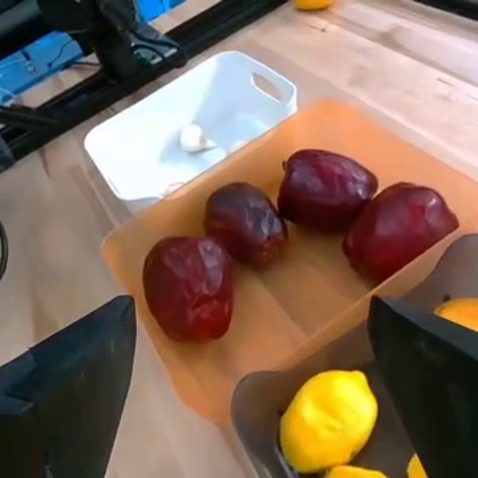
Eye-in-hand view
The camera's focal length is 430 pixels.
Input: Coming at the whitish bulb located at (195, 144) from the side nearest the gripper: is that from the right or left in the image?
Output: Right
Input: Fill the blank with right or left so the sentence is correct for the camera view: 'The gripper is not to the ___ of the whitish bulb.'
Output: Left
